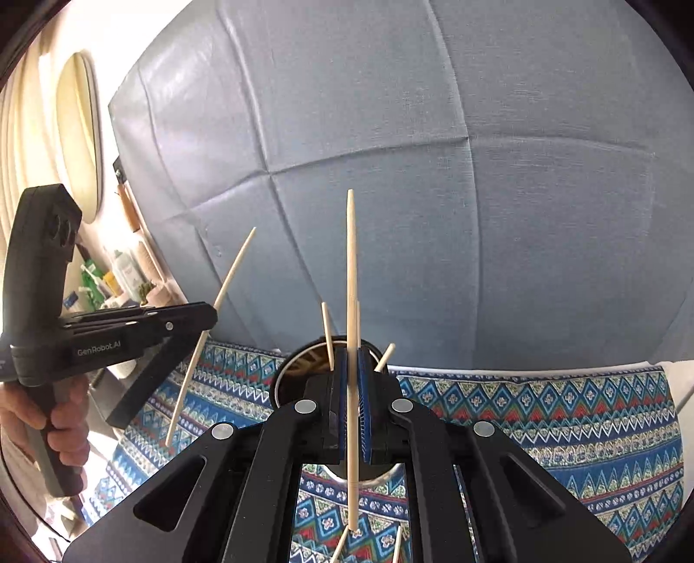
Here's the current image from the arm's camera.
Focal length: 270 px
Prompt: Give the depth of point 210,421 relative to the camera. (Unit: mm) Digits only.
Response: 387

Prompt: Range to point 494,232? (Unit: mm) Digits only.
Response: 222

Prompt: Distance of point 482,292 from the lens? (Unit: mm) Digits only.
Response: 265

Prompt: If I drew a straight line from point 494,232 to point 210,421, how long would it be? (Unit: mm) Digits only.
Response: 508

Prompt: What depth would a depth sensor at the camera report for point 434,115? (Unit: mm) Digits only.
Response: 182

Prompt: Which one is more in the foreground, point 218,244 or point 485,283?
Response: point 485,283

